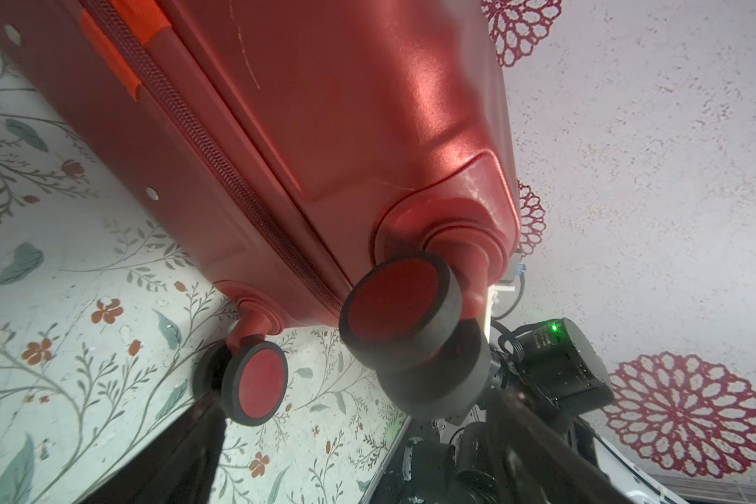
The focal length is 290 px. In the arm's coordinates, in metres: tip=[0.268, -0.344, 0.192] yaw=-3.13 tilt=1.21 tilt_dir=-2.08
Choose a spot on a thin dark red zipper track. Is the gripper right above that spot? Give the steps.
Thin dark red zipper track: pixel (95, 2)
Spot straight below the gripper: (142, 405)
Offset right in the image: about -0.102 m
Offset up in the image: about 0.142 m
Image right, in the arm's axes = (cos(yaw), sin(yaw)) = (cos(-3.13), sin(-3.13)) = (-1.000, -0.012)
Image up, in the arm's axes = (-sin(yaw), cos(yaw)) = (0.012, -1.000)
Move = offset right * image right + offset up * image up = -0.102 * (-1.000, -0.012) + 0.142 * (0.012, -1.000) = (0.104, -0.141) m
Goal = tip + move = (0.268, -0.344) + (0.104, -0.141) = (0.372, -0.485) m
Distance to move = sqrt(0.104^2 + (-0.141)^2) = 0.175 m
Lined up (within 0.02 m)? 0.175 >= 0.02, so no
